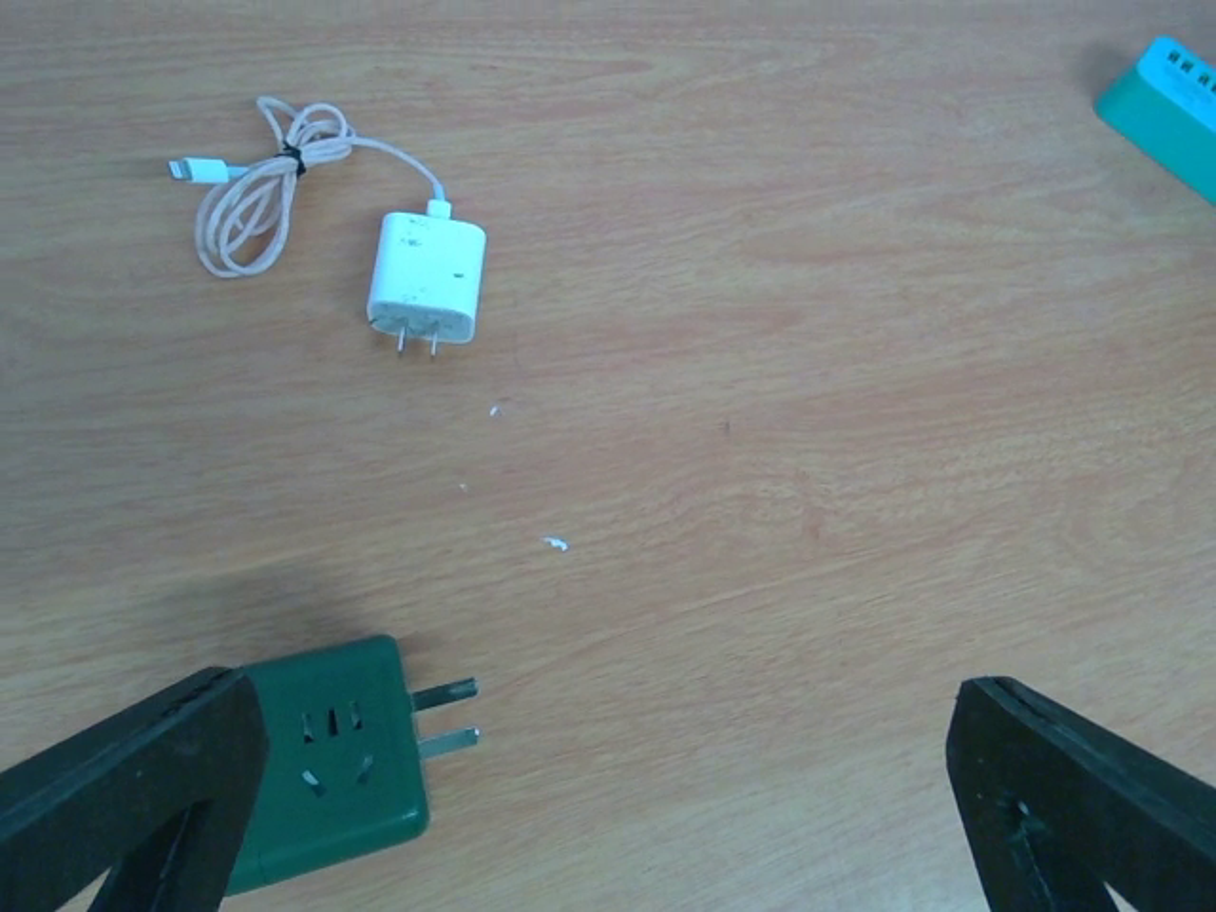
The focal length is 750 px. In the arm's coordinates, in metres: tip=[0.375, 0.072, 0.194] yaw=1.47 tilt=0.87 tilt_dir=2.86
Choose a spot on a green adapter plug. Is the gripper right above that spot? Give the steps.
Green adapter plug: pixel (344, 779)
Going straight down, the gripper lands at: (501, 742)
Error right in the image ≈ -0.045 m
Error up in the image ≈ -0.012 m
Image right, in the arm's axes = (cos(yaw), sin(yaw)) = (cos(1.47), sin(1.47)) = (0.101, 0.995)
Image up, in the arm's axes = (-sin(yaw), cos(yaw)) = (-0.995, 0.101)
Move = error right * image right + error up * image up = -0.045 * (0.101, 0.995) + (-0.012) * (-0.995, 0.101) = (0.007, -0.046) m
Target = tip + move = (0.375, 0.072) + (0.007, -0.046) = (0.382, 0.026) m
Length of the move = sqrt(0.007^2 + (-0.046)^2) = 0.047 m
Lined up (within 0.02 m)? 0.047 >= 0.02, so no
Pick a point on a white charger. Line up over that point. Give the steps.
White charger: pixel (424, 293)
Going straight down, the gripper lands at: (501, 742)
Error right in the image ≈ -0.041 m
Error up in the image ≈ 0.162 m
Image right, in the arm's axes = (cos(yaw), sin(yaw)) = (cos(1.47), sin(1.47)) = (0.101, 0.995)
Image up, in the arm's axes = (-sin(yaw), cos(yaw)) = (-0.995, 0.101)
Move = error right * image right + error up * image up = -0.041 * (0.101, 0.995) + 0.162 * (-0.995, 0.101) = (-0.165, -0.024) m
Target = tip + move = (0.375, 0.072) + (-0.165, -0.024) = (0.210, 0.048) m
Length of the move = sqrt((-0.165)^2 + (-0.024)^2) = 0.167 m
Lined up to begin with (within 0.02 m)? 0.167 >= 0.02, so no
